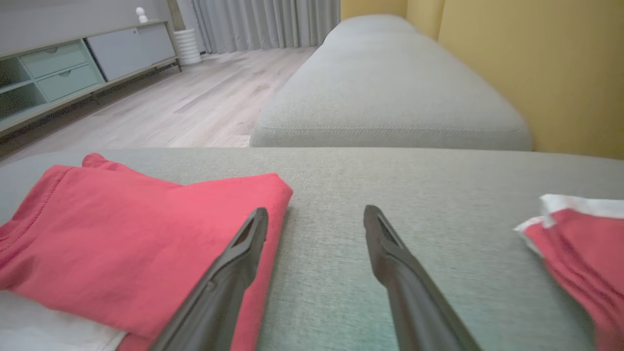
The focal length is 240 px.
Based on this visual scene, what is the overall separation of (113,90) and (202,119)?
62.22 inches

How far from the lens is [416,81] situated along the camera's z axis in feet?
1.710

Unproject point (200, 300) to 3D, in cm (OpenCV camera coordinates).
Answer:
(-3.0, 2.9, 6.4)

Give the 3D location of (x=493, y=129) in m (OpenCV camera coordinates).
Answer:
(0.315, -0.113, 0.408)

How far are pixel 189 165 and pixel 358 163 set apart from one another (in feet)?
0.698

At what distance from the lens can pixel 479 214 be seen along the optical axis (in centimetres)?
19.6

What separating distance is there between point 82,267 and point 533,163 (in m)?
0.421

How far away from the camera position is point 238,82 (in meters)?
2.047

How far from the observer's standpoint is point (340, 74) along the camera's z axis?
0.602 meters

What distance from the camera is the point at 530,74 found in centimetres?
46.6

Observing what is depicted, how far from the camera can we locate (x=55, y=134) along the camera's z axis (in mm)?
1509

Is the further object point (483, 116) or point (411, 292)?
point (483, 116)

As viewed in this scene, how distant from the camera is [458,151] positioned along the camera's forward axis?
0.303 m

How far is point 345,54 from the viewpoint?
2.552 feet

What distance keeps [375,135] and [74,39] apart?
7.531ft

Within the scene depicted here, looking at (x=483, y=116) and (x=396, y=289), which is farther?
(x=483, y=116)

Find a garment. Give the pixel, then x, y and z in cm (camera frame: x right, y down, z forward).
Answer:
(580, 244), at (15.7, 2.9, 13.2)

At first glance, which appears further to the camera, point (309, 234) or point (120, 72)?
point (120, 72)
